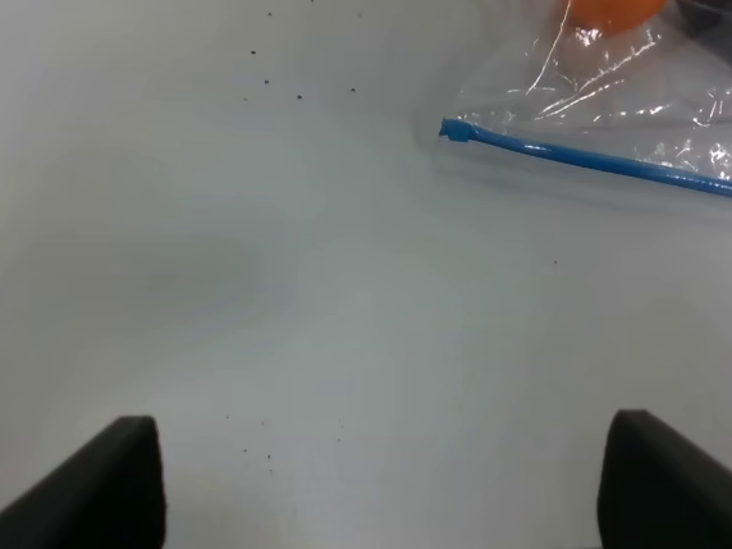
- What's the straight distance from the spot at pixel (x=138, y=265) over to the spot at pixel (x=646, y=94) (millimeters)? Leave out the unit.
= 301
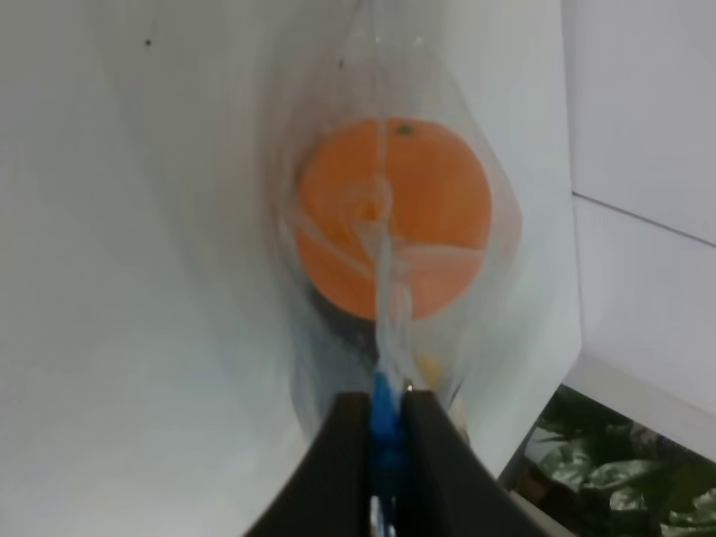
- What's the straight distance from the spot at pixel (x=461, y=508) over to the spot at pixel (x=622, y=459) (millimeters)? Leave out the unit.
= 1568
